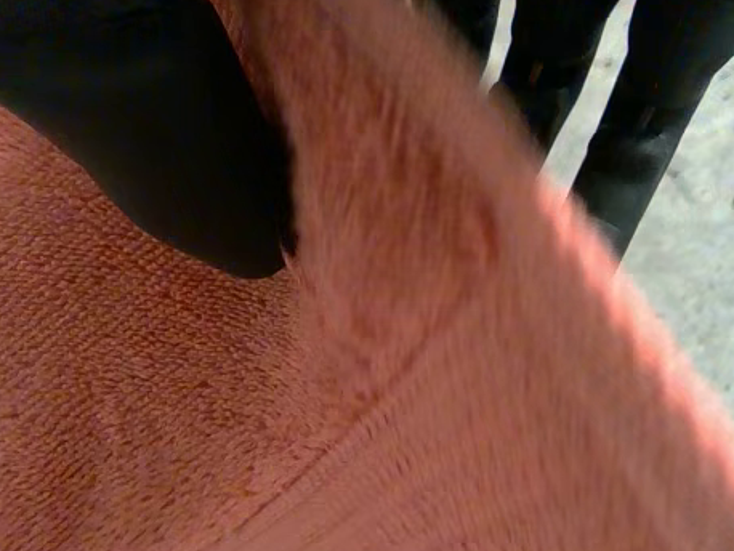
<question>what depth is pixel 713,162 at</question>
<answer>Pixel 713,162 sits about 61.0 cm away.</answer>
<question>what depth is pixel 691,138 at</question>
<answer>Pixel 691,138 sits about 61.4 cm away.</answer>
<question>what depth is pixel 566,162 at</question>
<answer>Pixel 566,162 sits about 64.6 cm away.</answer>
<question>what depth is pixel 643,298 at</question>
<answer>Pixel 643,298 sits about 62.6 cm away.</answer>
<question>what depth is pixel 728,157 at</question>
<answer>Pixel 728,157 sits about 60.7 cm away.</answer>
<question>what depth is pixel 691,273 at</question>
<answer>Pixel 691,273 sits about 61.4 cm away.</answer>
